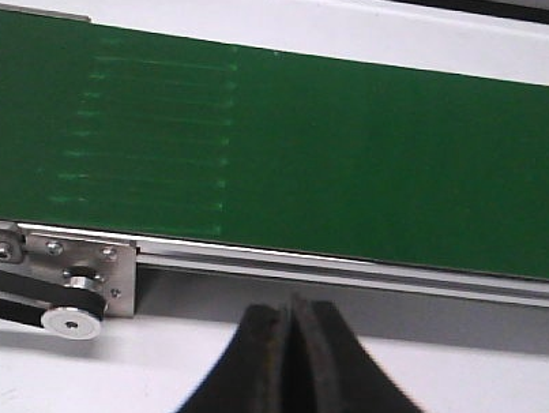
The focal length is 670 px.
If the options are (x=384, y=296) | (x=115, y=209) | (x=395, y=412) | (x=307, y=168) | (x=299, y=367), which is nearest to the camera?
(x=395, y=412)

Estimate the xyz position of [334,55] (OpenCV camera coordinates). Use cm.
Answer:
(4.8, -12.0, 52.7)

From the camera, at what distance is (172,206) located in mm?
324

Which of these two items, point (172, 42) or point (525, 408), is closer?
point (525, 408)

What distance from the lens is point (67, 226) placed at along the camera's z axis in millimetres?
308

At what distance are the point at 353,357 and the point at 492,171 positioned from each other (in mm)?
297

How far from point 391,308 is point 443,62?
0.242 metres

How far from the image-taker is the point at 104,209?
1.040ft

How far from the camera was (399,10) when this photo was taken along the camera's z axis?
578mm

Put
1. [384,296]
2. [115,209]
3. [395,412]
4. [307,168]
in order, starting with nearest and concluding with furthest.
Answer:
1. [395,412]
2. [115,209]
3. [307,168]
4. [384,296]

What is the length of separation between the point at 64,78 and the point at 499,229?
246mm

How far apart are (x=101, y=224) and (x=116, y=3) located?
0.276 meters

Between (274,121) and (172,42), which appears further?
(172,42)

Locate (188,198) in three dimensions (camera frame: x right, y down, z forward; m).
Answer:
(-0.042, -0.004, 0.328)

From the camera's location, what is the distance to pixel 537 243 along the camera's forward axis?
0.340 meters

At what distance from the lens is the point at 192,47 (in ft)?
1.309

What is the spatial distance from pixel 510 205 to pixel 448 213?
0.036 meters

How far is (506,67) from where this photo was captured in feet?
1.800

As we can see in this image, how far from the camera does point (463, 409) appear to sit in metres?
0.357

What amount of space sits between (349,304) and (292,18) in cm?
26.8

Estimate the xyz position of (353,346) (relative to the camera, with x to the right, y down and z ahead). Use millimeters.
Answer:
(12, 21, 100)

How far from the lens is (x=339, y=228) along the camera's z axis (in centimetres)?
33.0

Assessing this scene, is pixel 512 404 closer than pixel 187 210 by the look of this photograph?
No
